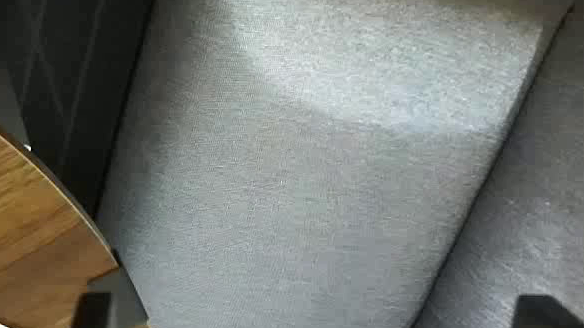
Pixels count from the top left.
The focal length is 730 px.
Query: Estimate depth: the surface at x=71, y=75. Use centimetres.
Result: It's roughly 130.5 centimetres from the lens.
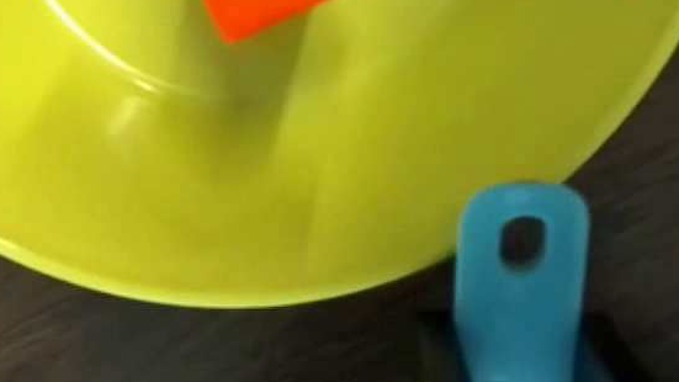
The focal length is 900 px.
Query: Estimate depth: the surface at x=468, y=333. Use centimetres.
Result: It's roughly 15.8 centimetres from the lens.
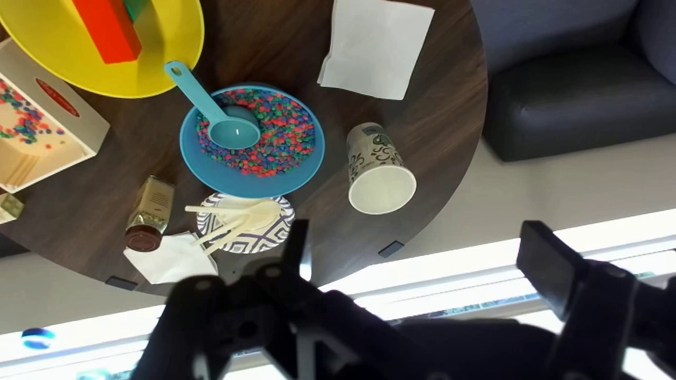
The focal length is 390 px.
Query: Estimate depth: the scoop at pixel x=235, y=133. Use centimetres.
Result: It's roughly 47.8 centimetres from the lens.
